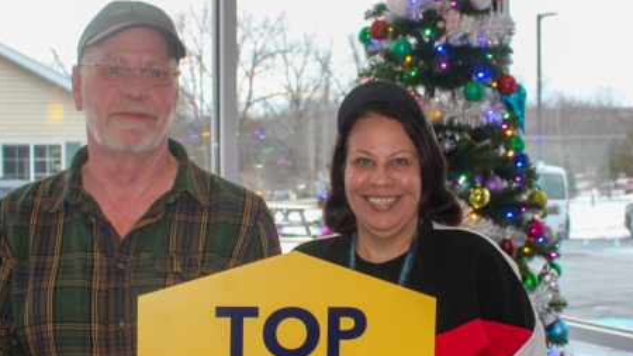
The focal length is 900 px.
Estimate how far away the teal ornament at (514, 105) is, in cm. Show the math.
Edge pixels: (503, 97), (524, 132)
Real size ≈ 15.4 cm
Size in pixels = sqrt((524 - 503)^2 + (132 - 97)^2) = 41 px
Depth = focal length * real size / size in pixels = 900 * 15.4 / 41 = 338.0 cm
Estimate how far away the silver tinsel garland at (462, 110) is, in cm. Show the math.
Edge pixels: (423, 107), (499, 113)
Real size ≈ 27.0 cm
Size in pixels = sqrt((499 - 423)^2 + (113 - 107)^2) = 76 px
Depth = focal length * real size / size in pixels = 900 * 27.0 / 76 = 319.7 cm
